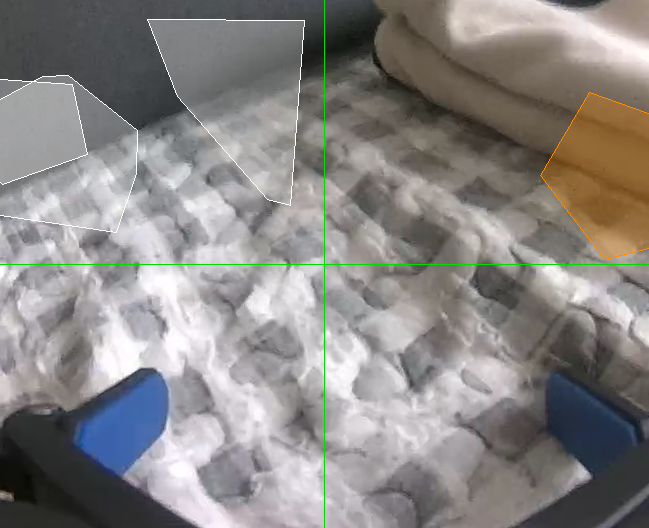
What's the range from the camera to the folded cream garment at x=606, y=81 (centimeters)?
about 18.0 cm
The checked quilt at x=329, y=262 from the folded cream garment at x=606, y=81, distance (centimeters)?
about 11.6 cm
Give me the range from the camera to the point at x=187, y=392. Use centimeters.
about 17.0 cm
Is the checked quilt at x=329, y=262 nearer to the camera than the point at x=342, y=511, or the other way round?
the point at x=342, y=511
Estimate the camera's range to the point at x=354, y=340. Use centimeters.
about 17.6 cm
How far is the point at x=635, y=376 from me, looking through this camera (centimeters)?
about 13.5 cm
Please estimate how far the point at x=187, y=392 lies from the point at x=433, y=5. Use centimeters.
about 17.7 cm
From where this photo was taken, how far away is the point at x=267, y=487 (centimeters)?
about 14.2 cm
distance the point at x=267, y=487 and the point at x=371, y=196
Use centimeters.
about 11.6 cm
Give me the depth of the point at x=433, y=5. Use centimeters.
about 22.5 cm
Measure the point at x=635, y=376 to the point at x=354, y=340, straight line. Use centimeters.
about 8.2 cm
